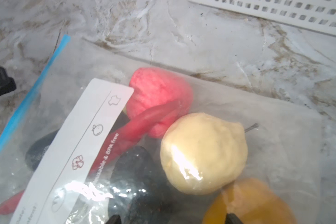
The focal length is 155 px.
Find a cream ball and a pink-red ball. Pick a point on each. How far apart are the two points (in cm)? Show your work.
Cream ball: pixel (202, 153), depth ≈ 11.1 cm
Pink-red ball: pixel (159, 93), depth ≈ 13.4 cm
Difference in the image plane ≈ 5.6 cm
Depth difference = 13.4 - 11.1 = 2.3 cm
Total distance = √(difference in the image plane² + depth difference²) = √(5.6² + 2.3²) = 6.1 cm
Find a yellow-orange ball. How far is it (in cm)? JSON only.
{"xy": [257, 217], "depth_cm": 10.1}
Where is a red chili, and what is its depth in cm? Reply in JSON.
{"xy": [147, 120], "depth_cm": 12.4}
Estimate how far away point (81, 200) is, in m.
0.110
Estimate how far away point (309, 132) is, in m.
0.163
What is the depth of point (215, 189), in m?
0.116
